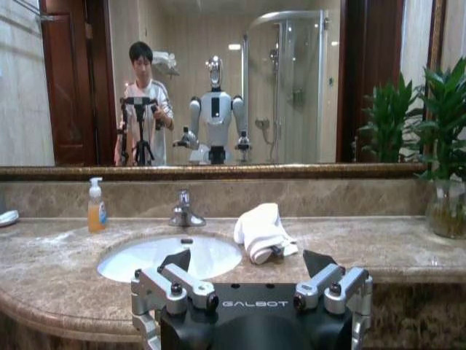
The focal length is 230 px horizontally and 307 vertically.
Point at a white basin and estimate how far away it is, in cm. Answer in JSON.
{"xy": [214, 255], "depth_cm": 76.7}
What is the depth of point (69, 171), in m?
0.98
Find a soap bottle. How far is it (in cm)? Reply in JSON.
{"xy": [96, 208], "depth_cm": 91.3}
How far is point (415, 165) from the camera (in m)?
0.96
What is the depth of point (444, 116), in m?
0.80
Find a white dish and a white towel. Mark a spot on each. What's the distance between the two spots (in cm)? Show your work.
White dish: at (9, 218), depth ≈ 96.9 cm
White towel: at (259, 229), depth ≈ 69.5 cm
Difference in the image plane ≈ 102.4 cm
Depth difference = 96.9 - 69.5 = 27.4 cm
Total distance = sqrt(difference in the image plane^2 + depth difference^2) = sqrt(102.4^2 + 27.4^2) = 106.0 cm
